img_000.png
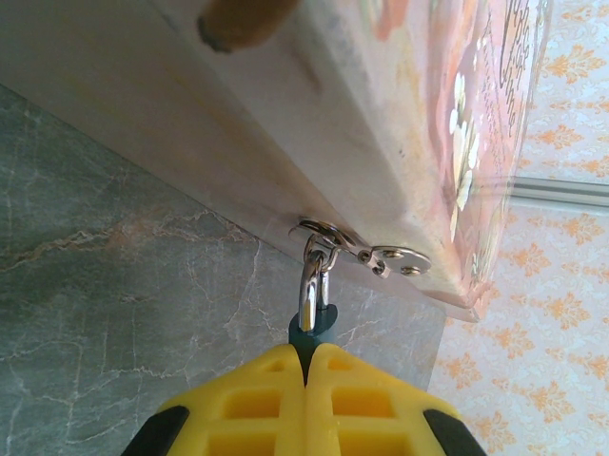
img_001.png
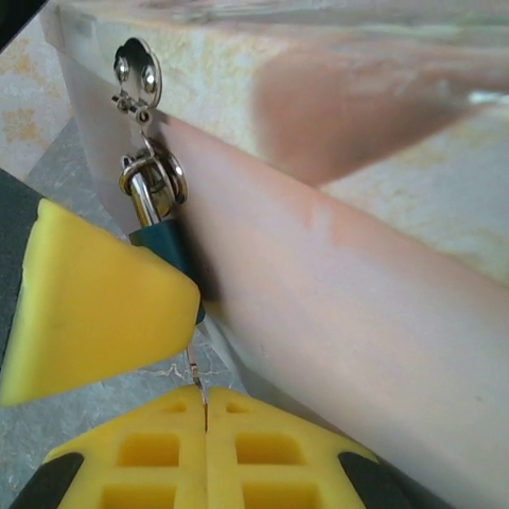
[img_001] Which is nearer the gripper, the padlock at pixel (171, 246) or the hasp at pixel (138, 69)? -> The padlock.
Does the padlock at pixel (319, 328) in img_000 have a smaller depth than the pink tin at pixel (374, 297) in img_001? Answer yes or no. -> No.
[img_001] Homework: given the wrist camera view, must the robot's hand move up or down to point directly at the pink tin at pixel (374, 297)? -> Up.
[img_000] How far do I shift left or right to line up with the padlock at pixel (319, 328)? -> Right: 0.4 cm.
